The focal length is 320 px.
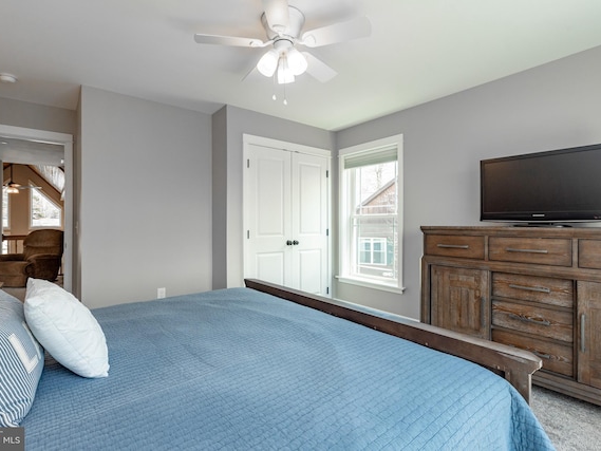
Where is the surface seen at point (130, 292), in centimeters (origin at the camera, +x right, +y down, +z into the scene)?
(-172, 67, 320)

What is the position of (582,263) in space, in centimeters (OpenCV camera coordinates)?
(175, 24, 207)

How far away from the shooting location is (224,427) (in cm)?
77

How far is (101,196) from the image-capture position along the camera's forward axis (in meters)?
3.05

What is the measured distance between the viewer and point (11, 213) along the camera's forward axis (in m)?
8.89

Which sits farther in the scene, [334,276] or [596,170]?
[334,276]

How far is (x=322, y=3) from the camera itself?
192cm

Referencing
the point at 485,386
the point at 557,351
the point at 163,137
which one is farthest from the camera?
the point at 163,137

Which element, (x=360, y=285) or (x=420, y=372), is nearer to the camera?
(x=420, y=372)

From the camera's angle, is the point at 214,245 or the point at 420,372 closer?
the point at 420,372

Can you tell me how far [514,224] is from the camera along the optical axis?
2851 mm

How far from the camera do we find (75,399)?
2.89 feet

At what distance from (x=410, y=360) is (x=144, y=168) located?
315cm

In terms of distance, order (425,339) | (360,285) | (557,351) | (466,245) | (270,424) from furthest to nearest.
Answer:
1. (360,285)
2. (466,245)
3. (557,351)
4. (425,339)
5. (270,424)

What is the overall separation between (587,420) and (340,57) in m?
2.89

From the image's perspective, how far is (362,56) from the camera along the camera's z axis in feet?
8.30

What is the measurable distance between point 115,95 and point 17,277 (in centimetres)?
444

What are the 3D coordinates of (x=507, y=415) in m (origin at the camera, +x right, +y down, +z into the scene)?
(0.65, 0.60, 1.04)

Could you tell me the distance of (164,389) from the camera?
3.10 ft

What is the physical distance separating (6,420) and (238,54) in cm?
249

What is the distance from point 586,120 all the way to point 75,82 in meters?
4.26

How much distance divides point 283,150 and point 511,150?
2.35 m

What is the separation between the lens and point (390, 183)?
4.00 m
